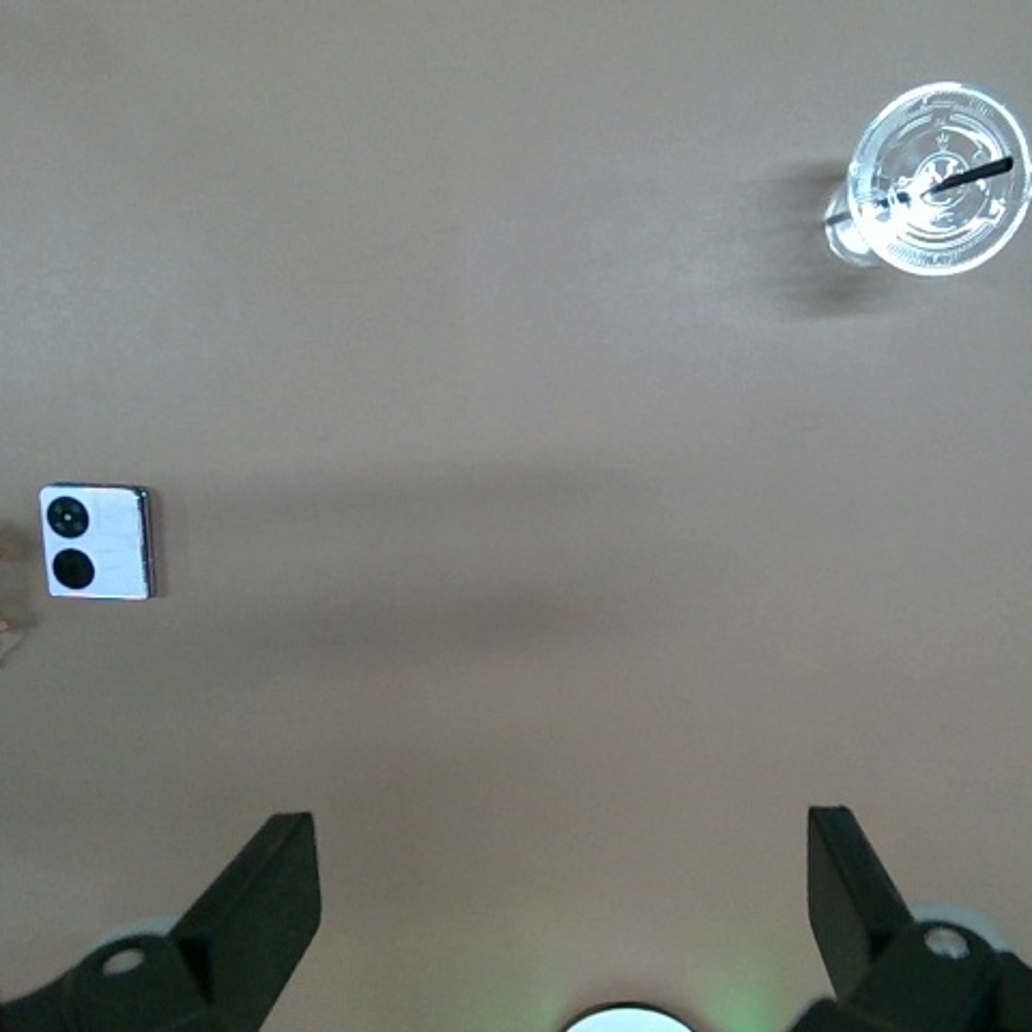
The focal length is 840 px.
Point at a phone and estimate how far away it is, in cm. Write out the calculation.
Pixel: (99, 542)
Edge pixels: (96, 484), (96, 596)
Size in pixels = 596 - 484 = 112 px
Actual size ≈ 8.5 cm
Depth = focal length × actual size / size in pixels = 840 × 8.5 / 112 = 63.8 cm
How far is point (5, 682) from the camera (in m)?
0.658
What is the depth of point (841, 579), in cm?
62.4
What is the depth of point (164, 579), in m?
0.637
